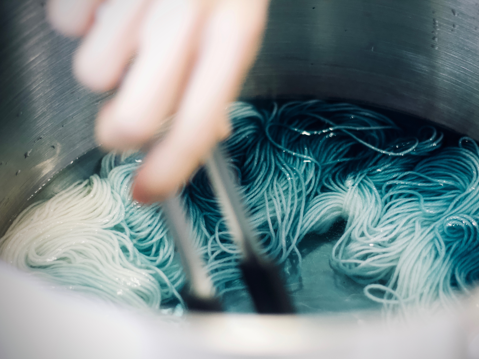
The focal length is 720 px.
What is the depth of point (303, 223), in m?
0.60
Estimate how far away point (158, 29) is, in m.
0.64
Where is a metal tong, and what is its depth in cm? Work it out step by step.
Pixel: (244, 239)
Edge pixels: (206, 163), (261, 313)
Size in pixels = sqrt((261 - 206)**2 + (313 - 163)**2) = 160 px
Physical size ~ 13.0 cm
Distance from the camera = focal length * physical size / size in pixels = 720 * 13.0 / 160 = 58.5 cm
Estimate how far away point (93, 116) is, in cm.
66.7
